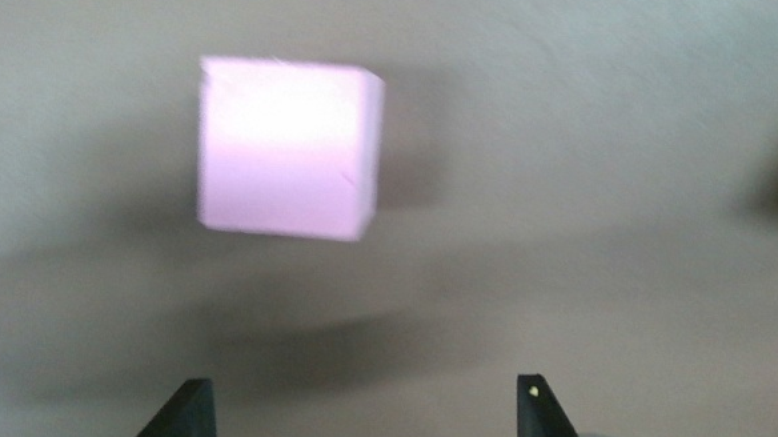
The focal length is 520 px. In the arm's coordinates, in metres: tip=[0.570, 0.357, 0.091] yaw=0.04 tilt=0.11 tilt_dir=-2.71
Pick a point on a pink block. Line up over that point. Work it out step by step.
Pink block: at (287, 148)
Going straight down, the gripper lands at: (395, 287)
Offset right in the picture: about -0.033 m
Offset up in the picture: about 0.072 m
Picture right, in the arm's axes = (cos(yaw), sin(yaw)) = (cos(0.04), sin(0.04)) = (0.999, 0.040)
Picture up, in the arm's axes = (-sin(yaw), cos(yaw)) = (-0.040, 0.999)
Move = offset right * picture right + offset up * picture up = -0.033 * (0.999, 0.040) + 0.072 * (-0.040, 0.999) = (-0.036, 0.071) m
Target = tip + move = (0.570, 0.357) + (-0.036, 0.071) = (0.534, 0.428) m
Distance to move = sqrt((-0.036)^2 + 0.071^2) = 0.080 m
Lined up before the move (within 0.02 m)? 0.080 >= 0.02, so no
